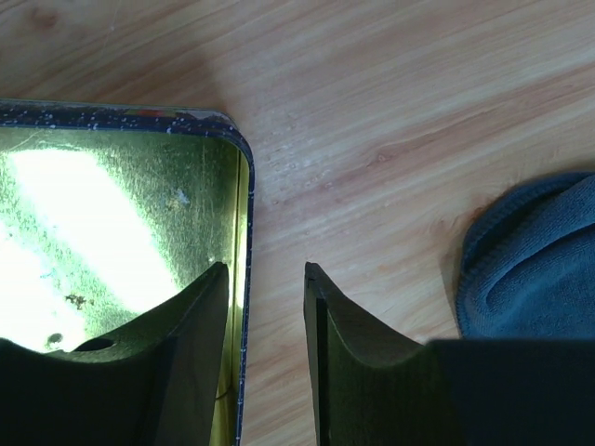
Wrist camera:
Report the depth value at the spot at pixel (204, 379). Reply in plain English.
The camera is separated from the spot at pixel (204, 379) by 0.100 meters.

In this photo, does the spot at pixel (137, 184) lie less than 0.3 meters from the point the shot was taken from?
Yes.

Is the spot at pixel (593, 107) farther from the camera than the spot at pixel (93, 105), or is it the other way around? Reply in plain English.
Of the pair the spot at pixel (593, 107) and the spot at pixel (93, 105), the one farther out is the spot at pixel (593, 107).

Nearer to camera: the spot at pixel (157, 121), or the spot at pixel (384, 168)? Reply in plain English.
In the comparison between the spot at pixel (157, 121) and the spot at pixel (384, 168), the closer to the camera is the spot at pixel (157, 121).

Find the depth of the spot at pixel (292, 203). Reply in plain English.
The depth at the spot at pixel (292, 203) is 0.204 meters.

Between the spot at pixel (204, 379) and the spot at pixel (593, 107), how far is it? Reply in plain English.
A straight line from the spot at pixel (593, 107) to the spot at pixel (204, 379) would be 0.244 meters long.

